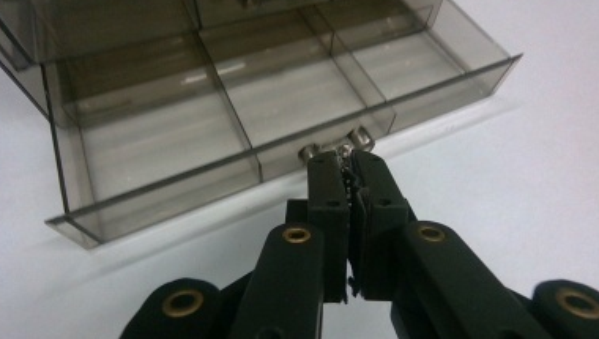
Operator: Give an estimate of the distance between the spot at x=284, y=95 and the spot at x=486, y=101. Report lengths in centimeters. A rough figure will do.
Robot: ~12cm.
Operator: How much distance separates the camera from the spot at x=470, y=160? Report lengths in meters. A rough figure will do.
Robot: ~0.18m.
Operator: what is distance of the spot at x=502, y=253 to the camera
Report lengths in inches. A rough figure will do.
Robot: ~6in.
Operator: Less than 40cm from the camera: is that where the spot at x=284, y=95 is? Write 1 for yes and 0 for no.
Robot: 1
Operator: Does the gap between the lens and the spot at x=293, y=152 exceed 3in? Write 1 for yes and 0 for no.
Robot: 1
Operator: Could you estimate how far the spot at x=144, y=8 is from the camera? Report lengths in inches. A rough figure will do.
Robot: ~6in.
